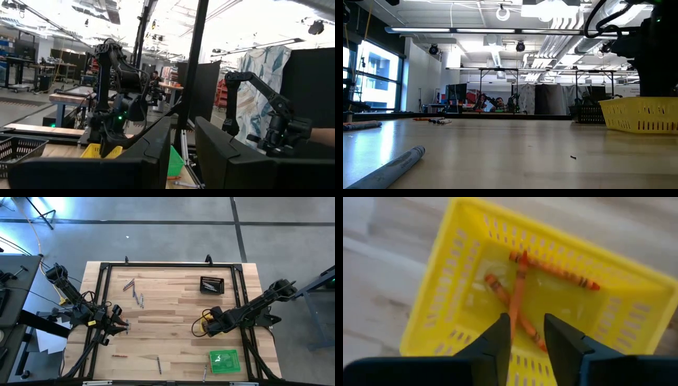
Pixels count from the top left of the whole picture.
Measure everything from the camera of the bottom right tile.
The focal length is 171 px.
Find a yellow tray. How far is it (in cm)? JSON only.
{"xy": [437, 323], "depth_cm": 13.6}
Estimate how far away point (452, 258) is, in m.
0.121
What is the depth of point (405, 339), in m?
0.111
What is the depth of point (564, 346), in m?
0.073
